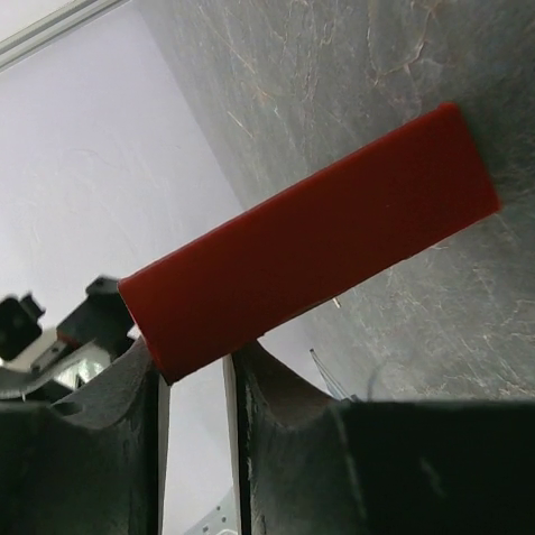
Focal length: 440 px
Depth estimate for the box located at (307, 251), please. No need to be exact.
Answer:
about 10 cm
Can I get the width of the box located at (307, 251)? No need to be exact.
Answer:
about 3 cm
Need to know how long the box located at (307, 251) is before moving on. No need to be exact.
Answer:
about 8 cm
